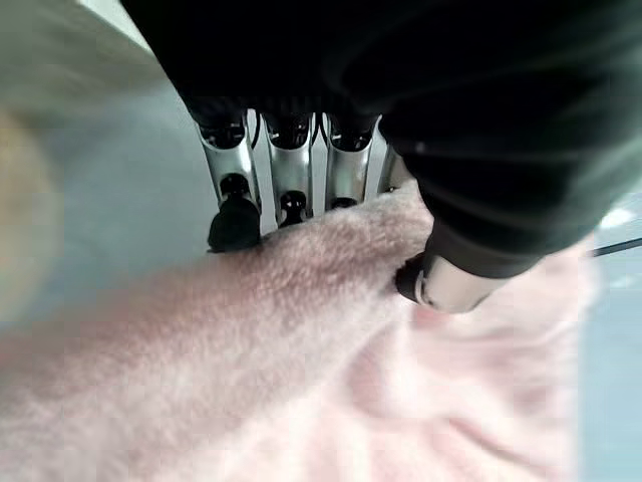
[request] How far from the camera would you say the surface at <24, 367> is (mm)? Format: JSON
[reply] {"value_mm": 131}
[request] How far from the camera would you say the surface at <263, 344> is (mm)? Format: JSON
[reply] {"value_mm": 137}
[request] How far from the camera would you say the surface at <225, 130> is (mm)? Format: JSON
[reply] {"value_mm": 115}
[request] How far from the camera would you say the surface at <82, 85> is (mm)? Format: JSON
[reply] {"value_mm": 206}
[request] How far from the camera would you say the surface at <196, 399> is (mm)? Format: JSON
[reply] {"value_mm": 135}
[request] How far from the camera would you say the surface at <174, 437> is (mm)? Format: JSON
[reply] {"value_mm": 134}
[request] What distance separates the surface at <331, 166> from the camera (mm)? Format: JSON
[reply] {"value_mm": 143}
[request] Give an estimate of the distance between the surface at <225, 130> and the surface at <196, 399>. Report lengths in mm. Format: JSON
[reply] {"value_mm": 110}
